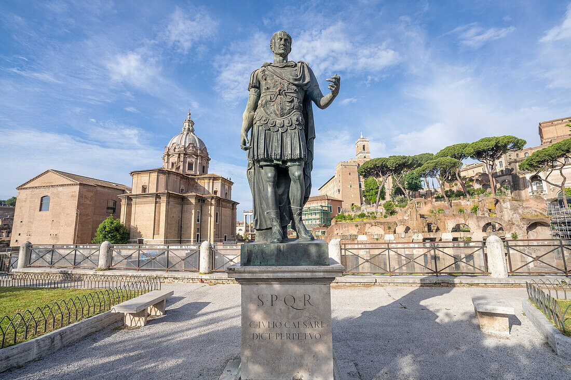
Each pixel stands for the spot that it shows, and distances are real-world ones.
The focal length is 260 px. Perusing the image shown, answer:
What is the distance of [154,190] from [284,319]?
3766cm

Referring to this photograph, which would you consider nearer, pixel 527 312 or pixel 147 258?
pixel 527 312

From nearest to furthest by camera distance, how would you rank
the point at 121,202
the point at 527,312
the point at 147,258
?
the point at 527,312 → the point at 147,258 → the point at 121,202

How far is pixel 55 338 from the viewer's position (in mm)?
4164

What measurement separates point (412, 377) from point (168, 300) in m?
6.37

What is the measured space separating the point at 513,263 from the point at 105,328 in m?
12.0

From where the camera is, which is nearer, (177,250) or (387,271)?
(387,271)

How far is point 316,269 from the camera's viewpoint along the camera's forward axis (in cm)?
262

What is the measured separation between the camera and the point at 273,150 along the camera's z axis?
3.20 m

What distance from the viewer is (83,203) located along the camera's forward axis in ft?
123

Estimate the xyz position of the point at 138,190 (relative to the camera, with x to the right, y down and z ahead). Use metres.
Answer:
(-20.67, 0.00, 36.84)

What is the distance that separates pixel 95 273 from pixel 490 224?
41920 millimetres

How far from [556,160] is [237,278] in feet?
165

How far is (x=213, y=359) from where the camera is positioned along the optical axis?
147 inches

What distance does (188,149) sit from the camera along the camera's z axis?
4559cm

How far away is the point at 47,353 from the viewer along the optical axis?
4035 millimetres

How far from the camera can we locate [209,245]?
10.2m

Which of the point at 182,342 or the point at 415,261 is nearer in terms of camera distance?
the point at 182,342

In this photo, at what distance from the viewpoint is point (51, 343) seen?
13.4 feet

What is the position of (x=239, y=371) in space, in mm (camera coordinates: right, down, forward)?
(-518, 2026, 2926)

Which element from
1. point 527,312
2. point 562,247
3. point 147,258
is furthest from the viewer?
point 147,258

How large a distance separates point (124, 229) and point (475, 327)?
3706cm

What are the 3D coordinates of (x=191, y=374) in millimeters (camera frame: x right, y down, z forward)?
(-1191, 2336, 3316)
